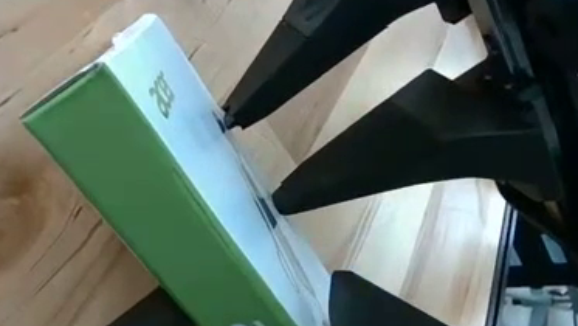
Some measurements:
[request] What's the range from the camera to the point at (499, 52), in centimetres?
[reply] 13.8 centimeters
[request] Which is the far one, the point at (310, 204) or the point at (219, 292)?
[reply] the point at (310, 204)
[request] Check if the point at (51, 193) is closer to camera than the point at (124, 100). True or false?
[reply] false
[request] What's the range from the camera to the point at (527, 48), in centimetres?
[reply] 13.0 centimeters
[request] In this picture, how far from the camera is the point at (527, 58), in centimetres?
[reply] 13.1 centimeters
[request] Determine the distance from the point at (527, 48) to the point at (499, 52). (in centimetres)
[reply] 0.9 centimeters
